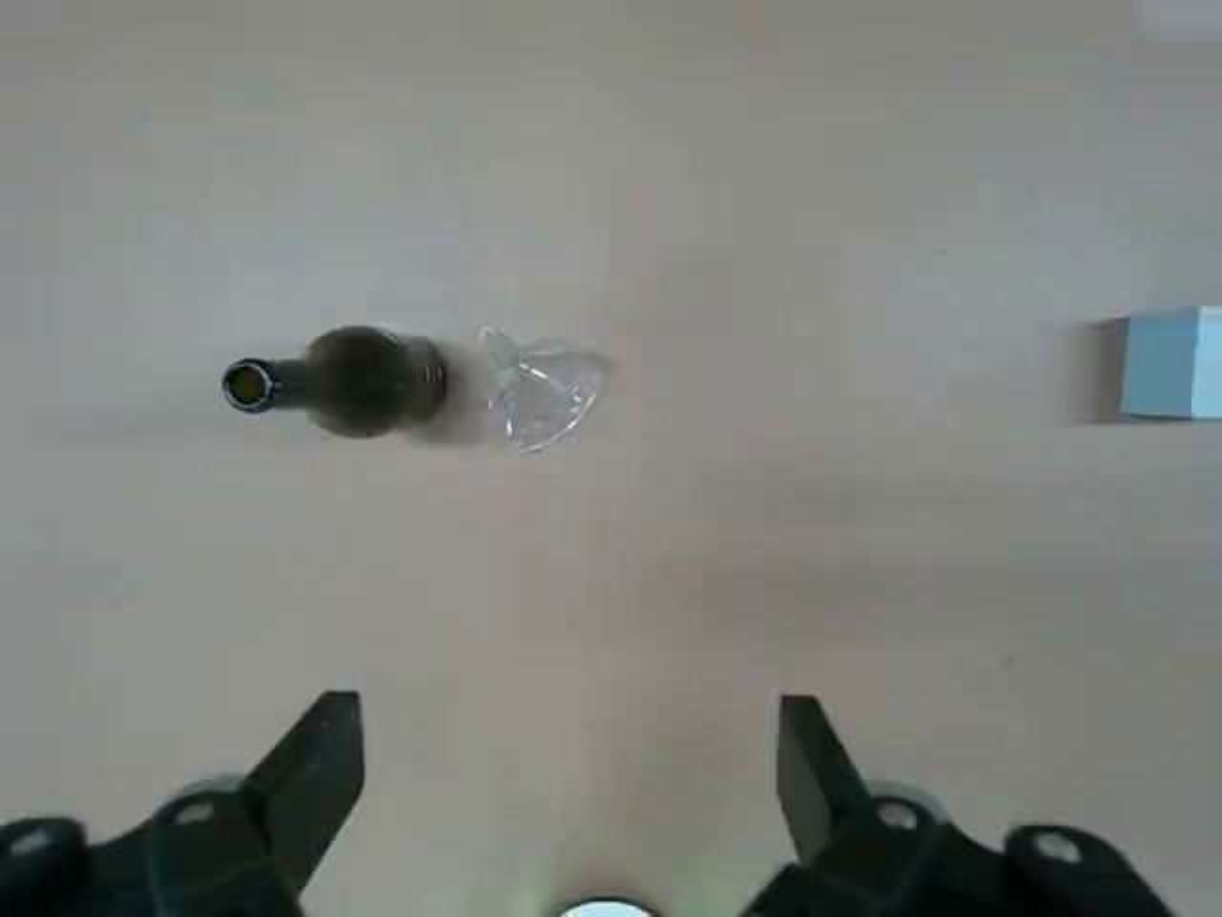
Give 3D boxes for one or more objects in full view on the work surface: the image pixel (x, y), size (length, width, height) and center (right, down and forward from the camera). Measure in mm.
dark glass bottle: [352, 381]; [75, 70, 277]; [-177, -57, 550] mm

